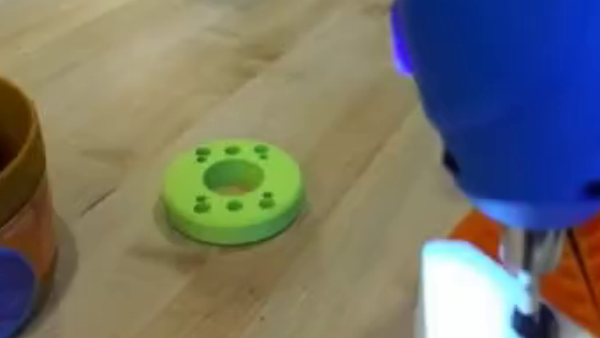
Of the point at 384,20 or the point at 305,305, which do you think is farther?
the point at 384,20

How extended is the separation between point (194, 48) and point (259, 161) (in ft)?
0.69

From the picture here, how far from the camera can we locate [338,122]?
508mm

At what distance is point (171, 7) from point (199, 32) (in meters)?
0.07

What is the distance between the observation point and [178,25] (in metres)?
0.64

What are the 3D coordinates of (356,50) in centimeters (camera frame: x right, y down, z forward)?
(5.4, -11.3, 60.7)

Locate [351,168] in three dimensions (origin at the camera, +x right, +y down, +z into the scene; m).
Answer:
(0.038, -0.001, 0.462)

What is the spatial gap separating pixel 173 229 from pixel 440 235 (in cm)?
16.7

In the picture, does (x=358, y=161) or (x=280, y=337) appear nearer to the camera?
(x=280, y=337)

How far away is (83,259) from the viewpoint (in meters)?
0.39

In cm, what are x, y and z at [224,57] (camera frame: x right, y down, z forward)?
(-6.5, -10.0, 58.7)

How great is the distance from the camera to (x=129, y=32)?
61.9 centimetres

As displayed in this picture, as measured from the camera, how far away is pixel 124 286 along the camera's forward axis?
373mm

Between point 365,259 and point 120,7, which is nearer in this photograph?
point 365,259

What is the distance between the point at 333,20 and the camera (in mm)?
660

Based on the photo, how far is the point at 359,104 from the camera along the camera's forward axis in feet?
1.74

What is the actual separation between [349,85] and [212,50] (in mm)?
134

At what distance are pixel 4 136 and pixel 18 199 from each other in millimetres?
76

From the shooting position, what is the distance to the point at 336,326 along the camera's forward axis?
0.35 m

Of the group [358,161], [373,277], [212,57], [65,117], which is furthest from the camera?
[212,57]

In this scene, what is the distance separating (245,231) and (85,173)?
13.2 cm

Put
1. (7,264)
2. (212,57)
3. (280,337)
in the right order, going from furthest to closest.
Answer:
(212,57) → (280,337) → (7,264)

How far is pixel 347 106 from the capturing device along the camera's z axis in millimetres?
527
